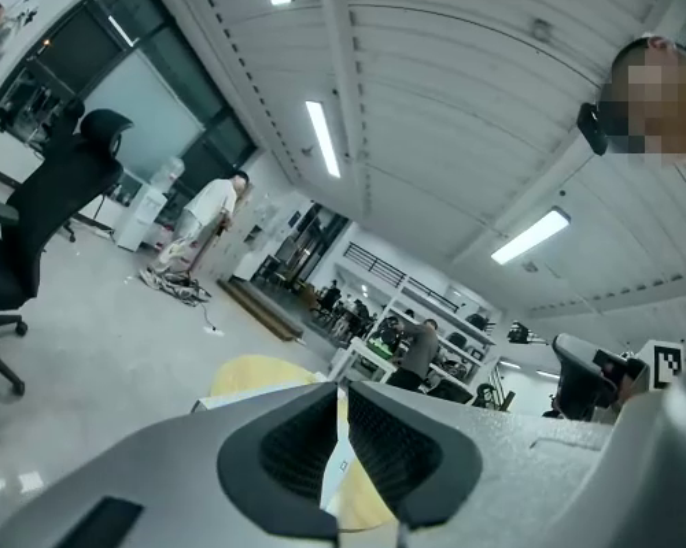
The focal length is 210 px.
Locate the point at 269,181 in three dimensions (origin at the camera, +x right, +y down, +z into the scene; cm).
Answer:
(-164.8, -207.3, 432.7)

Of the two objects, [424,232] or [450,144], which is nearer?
[450,144]

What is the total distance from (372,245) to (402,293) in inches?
101.89

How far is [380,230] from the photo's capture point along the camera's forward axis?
437.5cm

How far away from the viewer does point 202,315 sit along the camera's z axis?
228.5 centimetres

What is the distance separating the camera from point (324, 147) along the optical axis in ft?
8.21

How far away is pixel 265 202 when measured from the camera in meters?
3.92

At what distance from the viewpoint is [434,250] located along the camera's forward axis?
4.02 m

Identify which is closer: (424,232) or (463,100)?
(463,100)

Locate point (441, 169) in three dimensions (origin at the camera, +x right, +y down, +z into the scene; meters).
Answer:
(1.163, -1.264, 2.193)

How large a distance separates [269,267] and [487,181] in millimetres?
4926

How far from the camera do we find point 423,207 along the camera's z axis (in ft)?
10.12

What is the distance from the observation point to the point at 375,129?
2251 millimetres

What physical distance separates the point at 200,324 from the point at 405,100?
322.5 centimetres

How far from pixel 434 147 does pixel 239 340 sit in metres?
3.23

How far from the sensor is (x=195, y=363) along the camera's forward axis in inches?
57.26

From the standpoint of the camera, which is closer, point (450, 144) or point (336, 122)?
point (450, 144)

